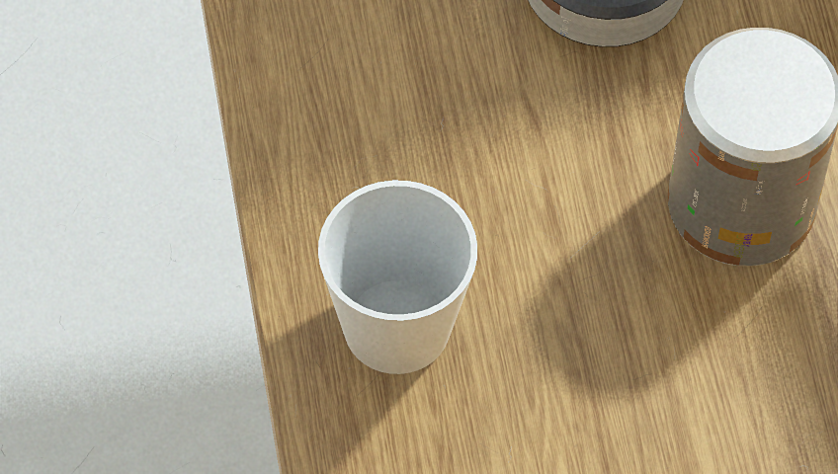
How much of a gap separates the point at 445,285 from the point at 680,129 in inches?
5.36

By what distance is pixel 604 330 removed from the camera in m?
1.582

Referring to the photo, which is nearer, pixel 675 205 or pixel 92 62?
pixel 675 205

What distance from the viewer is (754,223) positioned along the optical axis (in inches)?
61.29

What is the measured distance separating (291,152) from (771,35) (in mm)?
254

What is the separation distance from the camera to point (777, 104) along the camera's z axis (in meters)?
1.516

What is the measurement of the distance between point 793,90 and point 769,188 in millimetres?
47

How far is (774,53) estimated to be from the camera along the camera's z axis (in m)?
1.529

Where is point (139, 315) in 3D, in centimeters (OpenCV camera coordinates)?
(-20.2, 5.7, 235.8)

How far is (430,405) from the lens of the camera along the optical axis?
5.122 feet

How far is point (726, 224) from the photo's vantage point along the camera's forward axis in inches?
61.51

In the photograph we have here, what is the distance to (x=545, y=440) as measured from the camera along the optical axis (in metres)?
1.553

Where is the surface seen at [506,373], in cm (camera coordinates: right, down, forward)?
(4.2, 6.6, 157.0)

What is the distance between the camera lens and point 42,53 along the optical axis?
2.464 meters

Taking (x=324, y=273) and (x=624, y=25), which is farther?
(x=624, y=25)

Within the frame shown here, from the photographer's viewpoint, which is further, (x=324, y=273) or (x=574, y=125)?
(x=574, y=125)

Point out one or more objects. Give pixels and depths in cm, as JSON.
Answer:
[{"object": "cup", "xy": [397, 272], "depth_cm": 158.3}]

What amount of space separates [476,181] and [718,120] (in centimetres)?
15.8
